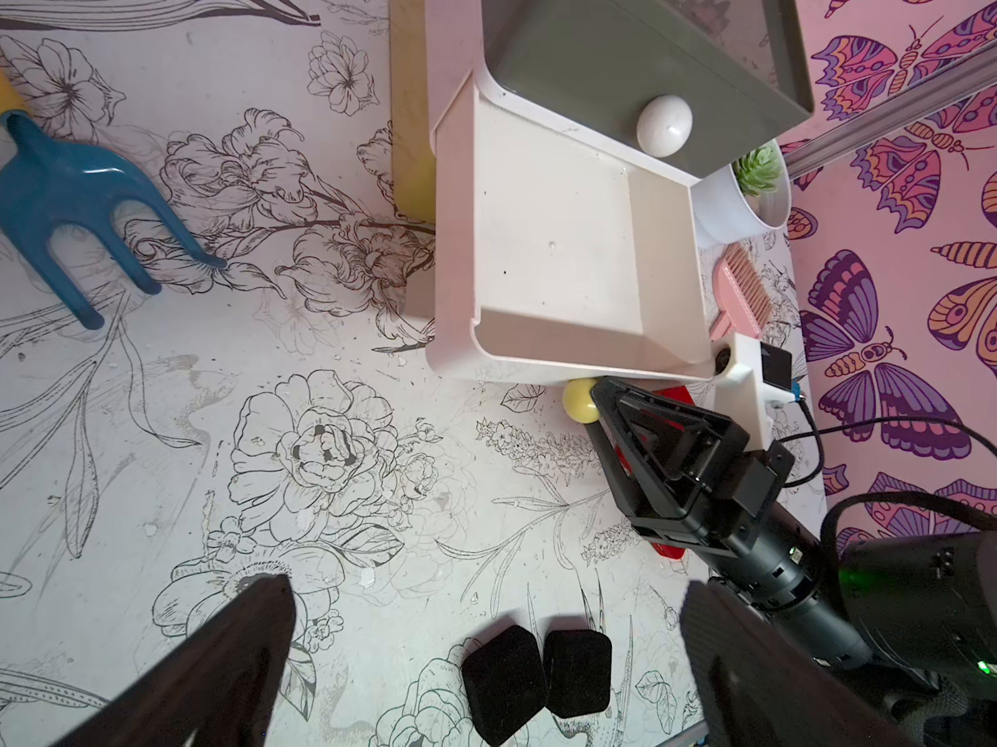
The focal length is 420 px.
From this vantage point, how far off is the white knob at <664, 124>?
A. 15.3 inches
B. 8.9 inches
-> B
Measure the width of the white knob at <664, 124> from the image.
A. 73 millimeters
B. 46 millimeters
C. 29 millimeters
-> C
